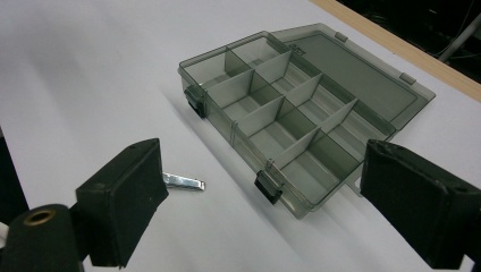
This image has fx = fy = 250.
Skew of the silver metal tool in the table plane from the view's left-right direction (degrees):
3
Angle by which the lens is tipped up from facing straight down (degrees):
36
